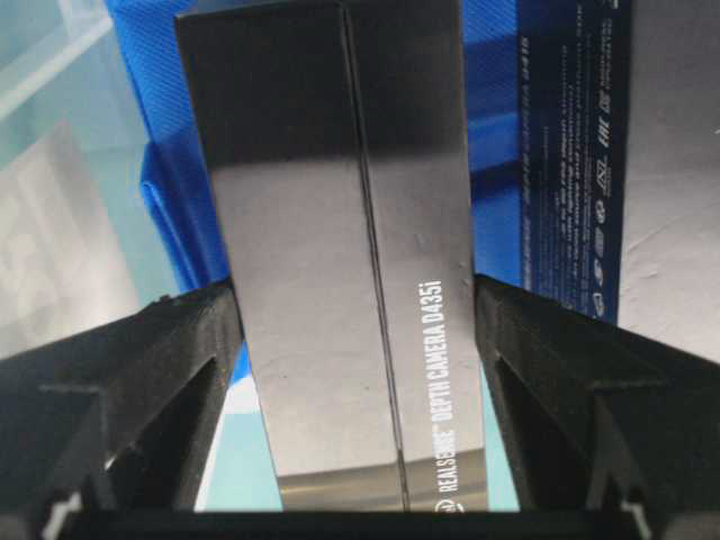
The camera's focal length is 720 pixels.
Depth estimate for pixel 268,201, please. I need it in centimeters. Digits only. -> 13.8
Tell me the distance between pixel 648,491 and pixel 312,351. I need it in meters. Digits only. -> 0.088
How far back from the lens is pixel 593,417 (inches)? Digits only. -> 3.6
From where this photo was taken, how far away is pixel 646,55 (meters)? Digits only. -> 0.130
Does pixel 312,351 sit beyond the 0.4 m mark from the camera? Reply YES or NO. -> NO
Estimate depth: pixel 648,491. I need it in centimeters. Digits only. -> 7.7
